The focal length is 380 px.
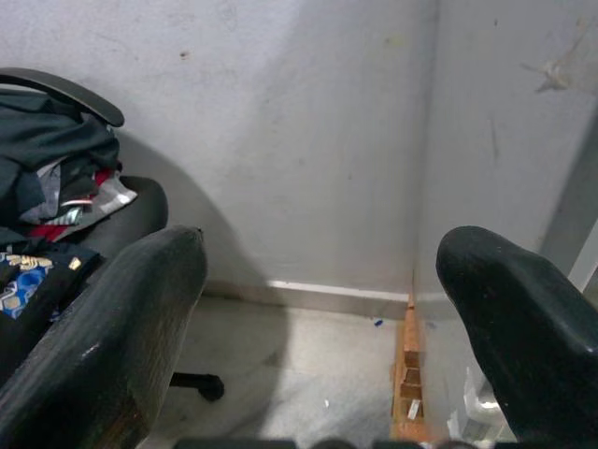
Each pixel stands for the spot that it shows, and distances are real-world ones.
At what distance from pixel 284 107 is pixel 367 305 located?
1.671ft

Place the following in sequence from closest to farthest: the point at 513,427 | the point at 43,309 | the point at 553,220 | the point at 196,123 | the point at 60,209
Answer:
the point at 513,427 → the point at 553,220 → the point at 43,309 → the point at 60,209 → the point at 196,123

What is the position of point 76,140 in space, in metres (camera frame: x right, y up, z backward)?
(-0.342, 0.127, -0.587)

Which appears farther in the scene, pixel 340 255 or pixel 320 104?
pixel 340 255

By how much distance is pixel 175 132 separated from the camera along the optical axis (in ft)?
2.412

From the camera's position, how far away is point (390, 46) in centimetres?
54.9

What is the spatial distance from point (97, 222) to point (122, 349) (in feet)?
2.002

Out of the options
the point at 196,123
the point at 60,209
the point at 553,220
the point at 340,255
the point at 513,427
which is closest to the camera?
the point at 513,427

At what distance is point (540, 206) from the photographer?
0.602ft

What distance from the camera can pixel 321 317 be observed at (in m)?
0.965

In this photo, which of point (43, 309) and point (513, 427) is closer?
point (513, 427)

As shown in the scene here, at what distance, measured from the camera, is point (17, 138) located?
54.0 centimetres

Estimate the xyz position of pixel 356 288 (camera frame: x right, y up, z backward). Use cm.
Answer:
(13.5, -15.2, -90.4)

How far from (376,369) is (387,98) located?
584mm

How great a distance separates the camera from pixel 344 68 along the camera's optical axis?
0.587 metres

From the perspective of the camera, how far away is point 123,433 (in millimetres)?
64

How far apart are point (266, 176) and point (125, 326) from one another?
2.312ft

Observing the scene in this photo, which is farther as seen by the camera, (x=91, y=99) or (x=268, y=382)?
(x=268, y=382)

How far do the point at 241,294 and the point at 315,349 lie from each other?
242 mm

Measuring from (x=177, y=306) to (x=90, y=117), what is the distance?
2.162ft

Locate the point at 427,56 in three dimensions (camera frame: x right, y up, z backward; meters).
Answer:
(0.183, 0.238, -0.543)

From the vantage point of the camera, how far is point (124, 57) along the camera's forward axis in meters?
0.661

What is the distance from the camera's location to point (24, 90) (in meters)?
0.642
